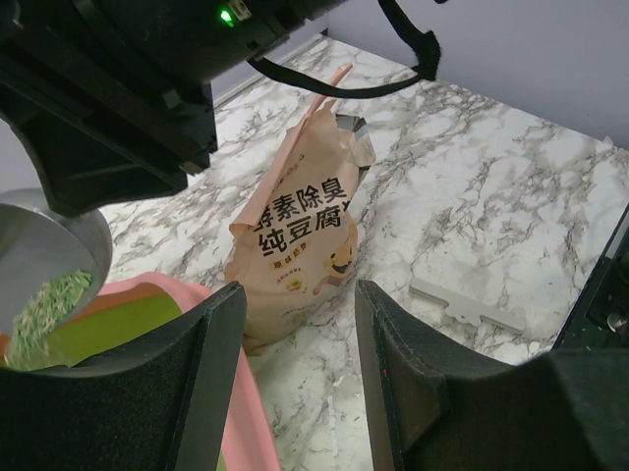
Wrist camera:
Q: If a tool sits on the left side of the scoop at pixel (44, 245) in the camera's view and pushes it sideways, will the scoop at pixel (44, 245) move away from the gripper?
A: no
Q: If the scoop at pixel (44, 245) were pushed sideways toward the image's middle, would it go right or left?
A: right
